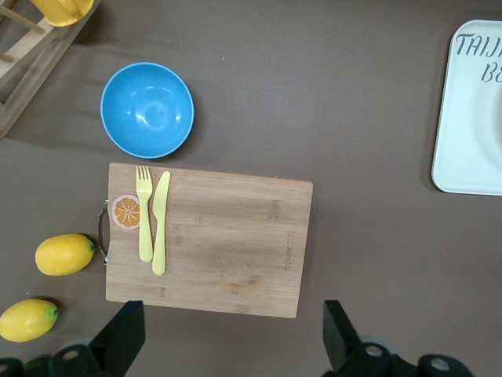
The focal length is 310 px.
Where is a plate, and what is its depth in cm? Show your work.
Position in the image: (467, 153)
Edge pixels: (467, 23), (467, 193)
Apparent span = 193 - 23 = 170 px
Physical span: about 26.9 cm
Depth = focal length * physical span / apparent span = 310 * 26.9 / 170 = 49.1 cm
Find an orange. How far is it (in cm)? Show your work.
Position in the image: (126, 204)
Edge pixels: (125, 194), (125, 228)
Apparent span = 228 - 194 = 34 px
Physical span: about 5.7 cm
Depth = focal length * physical span / apparent span = 310 * 5.7 / 34 = 52.0 cm
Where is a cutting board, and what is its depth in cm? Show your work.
Position in the image: (236, 227)
Edge pixels: (110, 231), (304, 250)
Apparent span = sqrt((304 - 110)^2 + (250 - 231)^2) = 195 px
Physical span: about 32.1 cm
Depth = focal length * physical span / apparent span = 310 * 32.1 / 195 = 51.0 cm
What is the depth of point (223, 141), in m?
0.491
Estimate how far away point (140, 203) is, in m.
0.485
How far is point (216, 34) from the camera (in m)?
0.466
